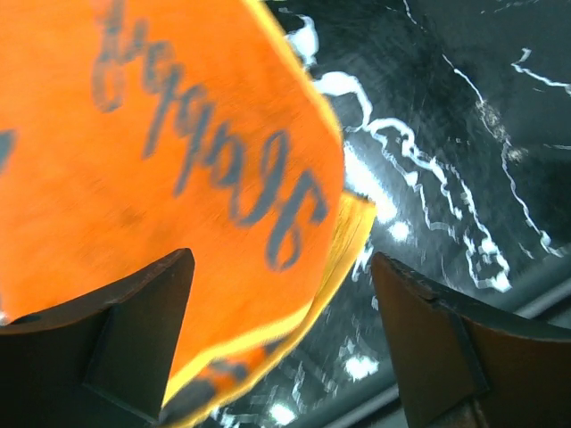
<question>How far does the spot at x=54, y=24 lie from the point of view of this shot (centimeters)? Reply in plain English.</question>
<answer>Approximately 17.4 cm.</answer>
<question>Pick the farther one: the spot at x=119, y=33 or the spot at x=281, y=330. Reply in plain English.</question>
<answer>The spot at x=281, y=330 is further.</answer>
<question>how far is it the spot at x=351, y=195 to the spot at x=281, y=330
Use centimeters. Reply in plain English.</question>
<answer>Just about 9.2 cm.</answer>
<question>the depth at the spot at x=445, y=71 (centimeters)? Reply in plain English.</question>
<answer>The depth is 18.7 cm.</answer>
